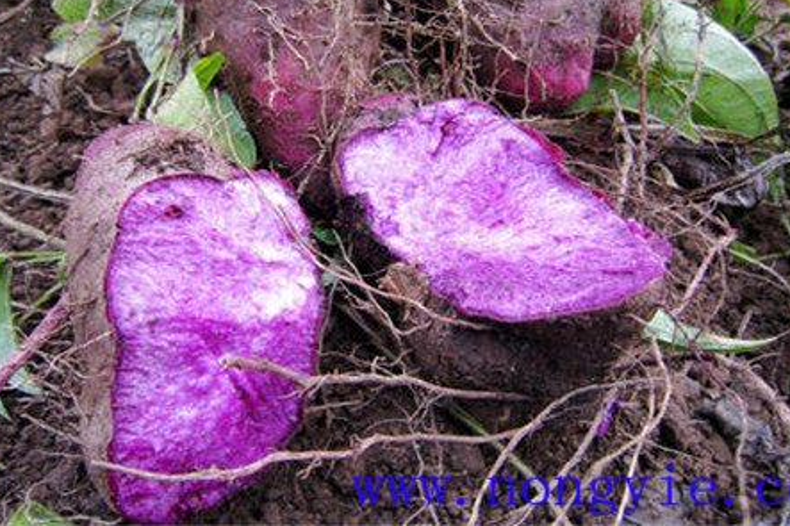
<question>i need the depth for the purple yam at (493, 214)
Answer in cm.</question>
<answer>48.8 cm</answer>
